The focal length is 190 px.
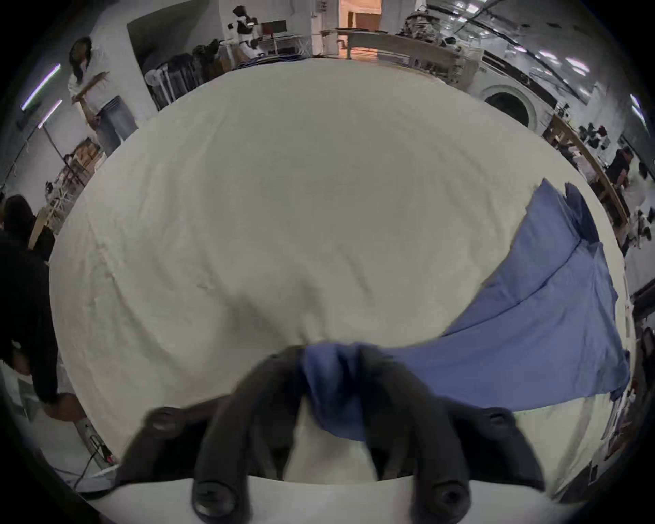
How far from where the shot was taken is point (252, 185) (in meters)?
0.159

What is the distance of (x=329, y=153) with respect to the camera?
173 millimetres

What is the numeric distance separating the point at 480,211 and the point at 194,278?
268mm

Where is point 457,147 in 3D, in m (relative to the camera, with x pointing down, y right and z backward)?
(-0.155, 0.175, -0.194)

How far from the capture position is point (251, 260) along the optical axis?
134mm

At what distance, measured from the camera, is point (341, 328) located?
120 mm

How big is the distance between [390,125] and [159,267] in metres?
0.305

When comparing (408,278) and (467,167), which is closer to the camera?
(408,278)

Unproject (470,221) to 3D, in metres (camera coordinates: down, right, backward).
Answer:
(-0.037, 0.131, -0.144)

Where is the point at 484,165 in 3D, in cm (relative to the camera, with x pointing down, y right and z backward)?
(-13.1, 21.3, -18.4)

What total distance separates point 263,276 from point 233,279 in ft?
0.078

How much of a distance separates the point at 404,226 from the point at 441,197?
5.7 cm

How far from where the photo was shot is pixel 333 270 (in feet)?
0.426

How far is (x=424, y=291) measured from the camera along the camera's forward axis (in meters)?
0.126

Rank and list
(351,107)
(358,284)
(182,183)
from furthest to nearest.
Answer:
(351,107), (182,183), (358,284)

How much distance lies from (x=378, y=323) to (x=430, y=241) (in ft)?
0.244

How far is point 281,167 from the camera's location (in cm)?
16.6

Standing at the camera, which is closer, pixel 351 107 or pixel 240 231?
pixel 240 231

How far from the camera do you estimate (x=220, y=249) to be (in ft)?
0.453

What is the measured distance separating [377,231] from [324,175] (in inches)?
2.71

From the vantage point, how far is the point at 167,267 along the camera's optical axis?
0.136 metres

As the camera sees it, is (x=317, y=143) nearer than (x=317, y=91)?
Yes

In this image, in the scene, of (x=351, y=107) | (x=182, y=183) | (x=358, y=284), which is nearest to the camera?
(x=358, y=284)
